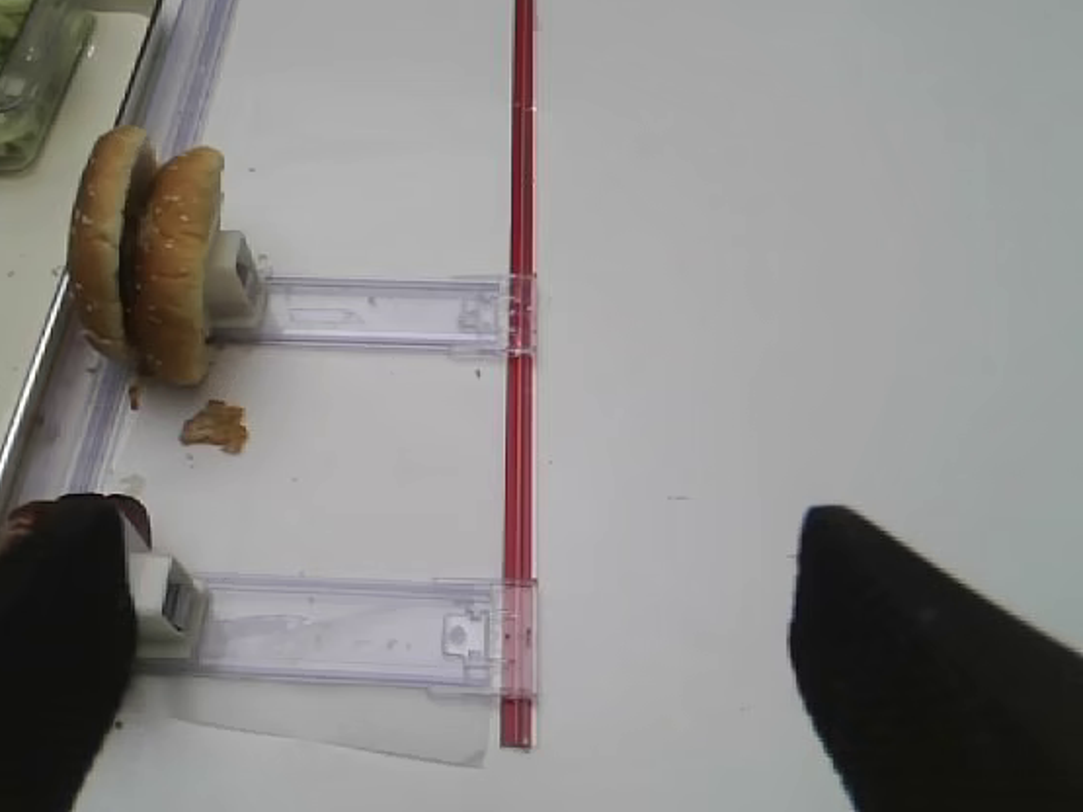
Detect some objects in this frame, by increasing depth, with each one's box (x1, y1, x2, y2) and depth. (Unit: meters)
1. brown food piece: [66, 125, 158, 363]; 0.323 m
2. clear plastic rail: [139, 574, 537, 699]; 0.329 m
3. brown food piece: [131, 146, 224, 386]; 0.335 m
4. brown food piece: [180, 400, 250, 453]; 0.377 m
5. clear plastic rail: [213, 275, 535, 357]; 0.406 m

